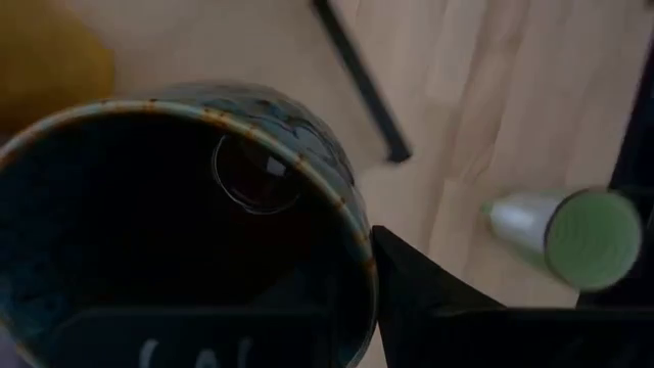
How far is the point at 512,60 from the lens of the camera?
1.221 feet

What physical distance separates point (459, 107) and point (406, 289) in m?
0.345

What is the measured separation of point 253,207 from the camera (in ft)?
0.581

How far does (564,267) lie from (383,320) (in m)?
0.273

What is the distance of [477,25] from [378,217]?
0.793 feet

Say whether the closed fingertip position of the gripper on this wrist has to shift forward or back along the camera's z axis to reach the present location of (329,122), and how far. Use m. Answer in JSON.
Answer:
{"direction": "forward", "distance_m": 0.102}

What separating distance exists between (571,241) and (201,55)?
324mm

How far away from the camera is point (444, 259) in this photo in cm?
38.0

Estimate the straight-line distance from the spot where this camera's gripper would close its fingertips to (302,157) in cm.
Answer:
4.5

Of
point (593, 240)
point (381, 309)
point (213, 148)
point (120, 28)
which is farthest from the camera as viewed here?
point (593, 240)

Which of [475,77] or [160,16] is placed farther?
[475,77]

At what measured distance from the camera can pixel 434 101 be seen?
1.206ft

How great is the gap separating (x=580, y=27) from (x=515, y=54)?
86mm

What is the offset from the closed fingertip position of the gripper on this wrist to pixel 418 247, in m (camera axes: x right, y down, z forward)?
(0.091, 0.050, 0.267)

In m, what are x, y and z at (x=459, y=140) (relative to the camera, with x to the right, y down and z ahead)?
(0.147, -0.053, 0.373)

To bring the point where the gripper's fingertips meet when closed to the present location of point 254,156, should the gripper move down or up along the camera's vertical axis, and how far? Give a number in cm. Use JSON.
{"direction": "up", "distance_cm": 3.5}

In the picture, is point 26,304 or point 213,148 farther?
point 213,148

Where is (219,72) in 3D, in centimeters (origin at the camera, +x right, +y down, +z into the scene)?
(-6.8, -7.1, 20.4)

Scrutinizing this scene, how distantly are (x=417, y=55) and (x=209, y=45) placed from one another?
0.790 ft

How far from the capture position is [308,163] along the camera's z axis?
0.252 ft

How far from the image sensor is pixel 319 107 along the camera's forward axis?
211 mm

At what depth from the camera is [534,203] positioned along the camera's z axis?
301mm

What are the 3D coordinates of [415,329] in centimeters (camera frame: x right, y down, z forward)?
(1.7, 2.9, 6.6)

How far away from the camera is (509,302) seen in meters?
0.390

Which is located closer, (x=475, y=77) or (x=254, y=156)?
(x=254, y=156)

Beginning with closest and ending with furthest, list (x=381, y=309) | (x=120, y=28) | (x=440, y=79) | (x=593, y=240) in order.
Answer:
1. (x=381, y=309)
2. (x=120, y=28)
3. (x=593, y=240)
4. (x=440, y=79)

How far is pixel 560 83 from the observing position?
0.379m
